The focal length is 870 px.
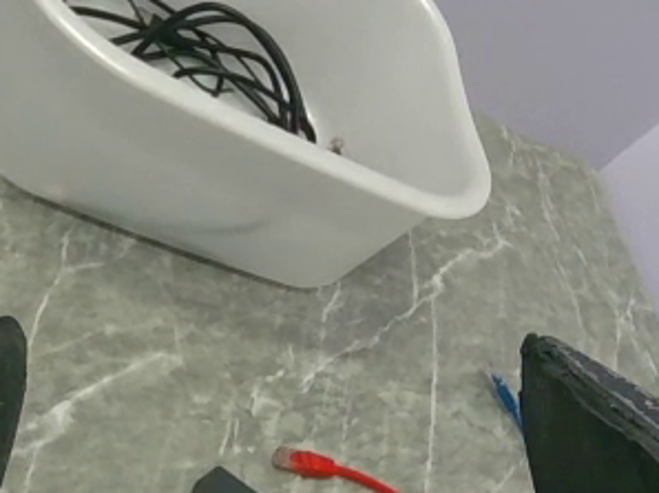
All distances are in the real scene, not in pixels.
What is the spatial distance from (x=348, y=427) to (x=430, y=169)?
0.195 metres

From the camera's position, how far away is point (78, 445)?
0.457 meters

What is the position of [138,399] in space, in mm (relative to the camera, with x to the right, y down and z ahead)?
(-111, 88, 497)

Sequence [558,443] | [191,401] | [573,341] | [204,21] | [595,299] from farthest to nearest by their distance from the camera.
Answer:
1. [595,299]
2. [573,341]
3. [204,21]
4. [191,401]
5. [558,443]

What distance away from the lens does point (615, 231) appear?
1056 mm

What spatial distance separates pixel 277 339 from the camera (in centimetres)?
59.4

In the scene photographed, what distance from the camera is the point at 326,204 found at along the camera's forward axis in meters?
0.525

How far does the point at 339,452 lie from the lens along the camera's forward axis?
0.571m

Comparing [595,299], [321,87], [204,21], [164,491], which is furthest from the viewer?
[595,299]

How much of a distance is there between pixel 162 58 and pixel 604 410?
2.016 ft

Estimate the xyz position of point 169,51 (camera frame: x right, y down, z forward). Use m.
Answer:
(-0.128, -0.154, 0.685)

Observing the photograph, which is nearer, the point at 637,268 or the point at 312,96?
the point at 312,96

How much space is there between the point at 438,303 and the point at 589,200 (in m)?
0.407

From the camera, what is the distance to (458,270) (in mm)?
787

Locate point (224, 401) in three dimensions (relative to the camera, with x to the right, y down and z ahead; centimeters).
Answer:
(-6.5, 9.6, 53.5)

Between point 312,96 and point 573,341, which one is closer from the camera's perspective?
point 312,96

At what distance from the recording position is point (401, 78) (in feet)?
2.288

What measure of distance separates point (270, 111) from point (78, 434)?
33.7cm

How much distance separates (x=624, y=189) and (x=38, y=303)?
0.820 meters

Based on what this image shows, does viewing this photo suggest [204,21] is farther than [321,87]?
No

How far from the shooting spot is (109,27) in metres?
0.651

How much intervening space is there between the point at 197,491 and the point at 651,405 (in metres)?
0.384

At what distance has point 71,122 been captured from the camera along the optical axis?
466 millimetres
